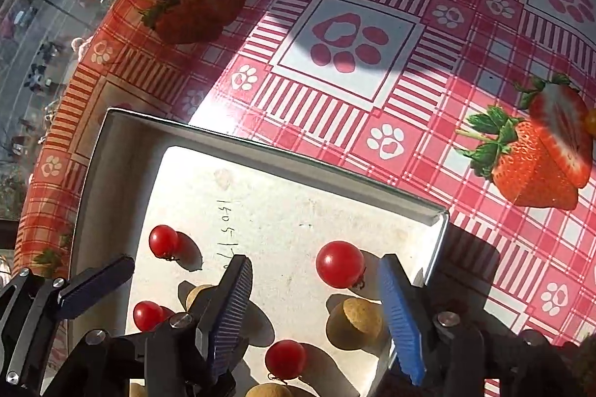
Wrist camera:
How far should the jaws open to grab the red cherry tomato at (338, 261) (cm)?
2.2 centimetres

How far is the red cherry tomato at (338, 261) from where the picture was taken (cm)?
13.1 centimetres

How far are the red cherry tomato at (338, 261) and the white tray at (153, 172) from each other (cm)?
13.9 centimetres

